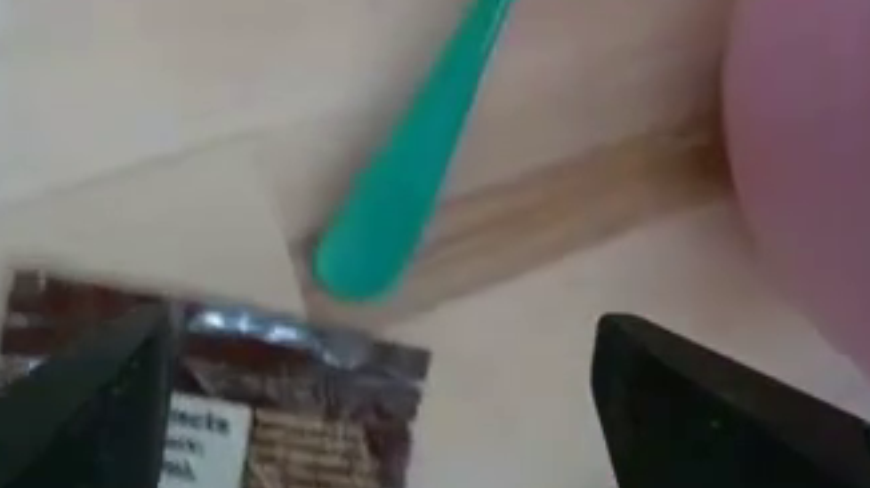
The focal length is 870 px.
What's the straight-line gap from fingertip to the green-handled gold spoon near <374, 233>? [mm] Return JSON.
=> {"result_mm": 55}
